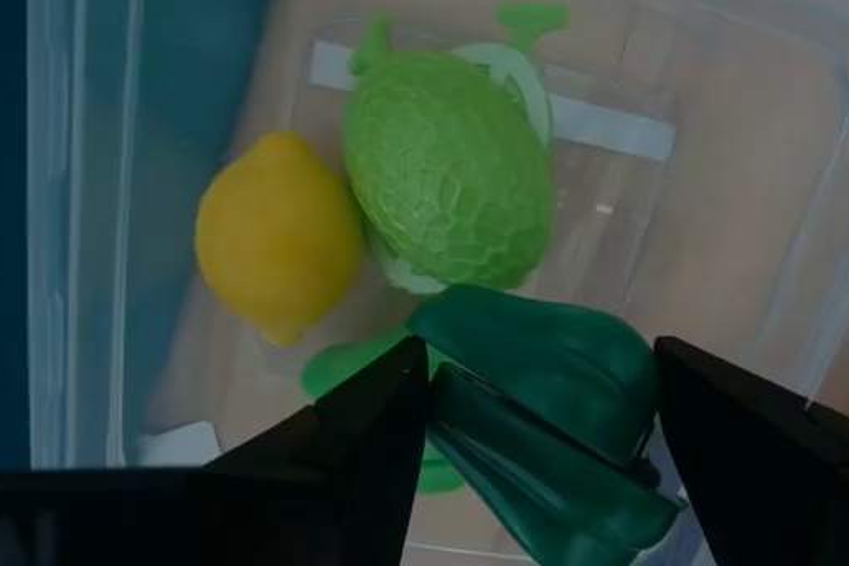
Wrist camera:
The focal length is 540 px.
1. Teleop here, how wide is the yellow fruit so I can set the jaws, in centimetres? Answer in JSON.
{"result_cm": 4.3}
